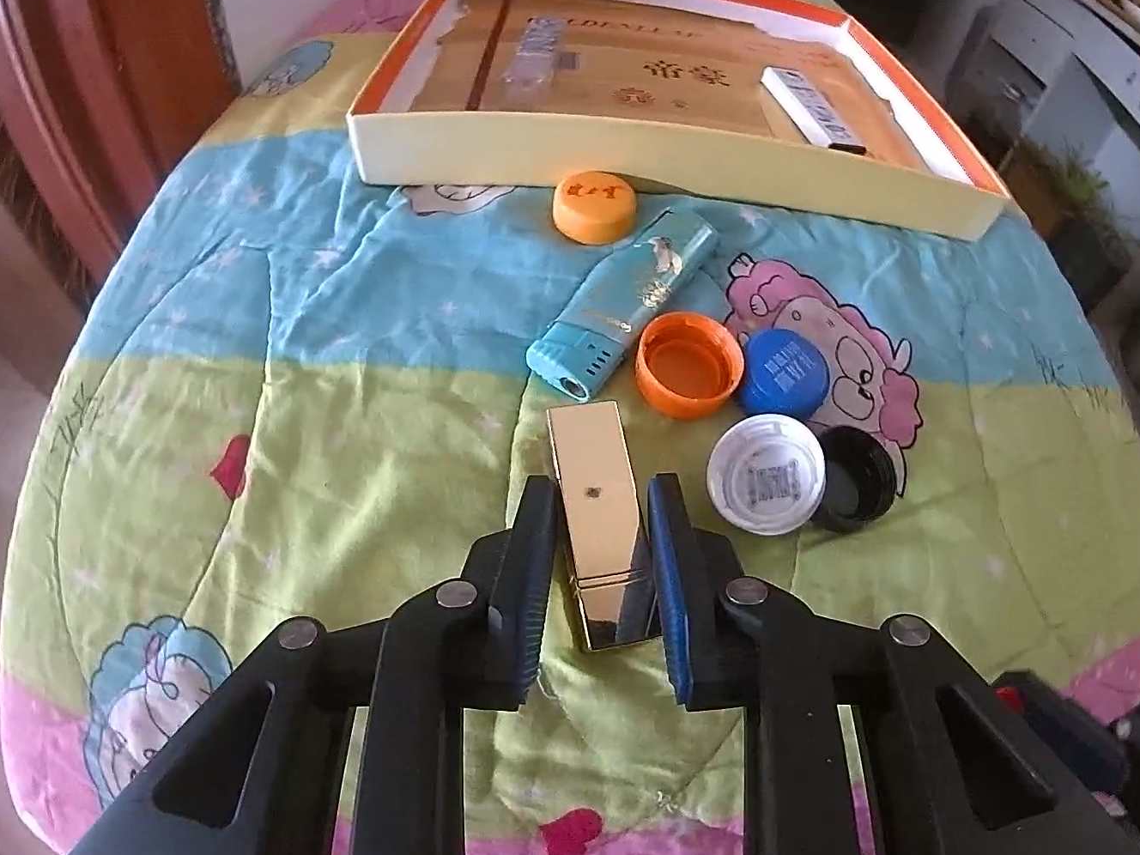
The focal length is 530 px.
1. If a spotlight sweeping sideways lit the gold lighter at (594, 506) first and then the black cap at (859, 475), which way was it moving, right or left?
Right.
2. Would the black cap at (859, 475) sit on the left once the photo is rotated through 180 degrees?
Yes.
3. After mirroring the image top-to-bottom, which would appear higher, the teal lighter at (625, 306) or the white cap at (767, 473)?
The white cap.
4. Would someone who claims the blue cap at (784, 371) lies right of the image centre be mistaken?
No.
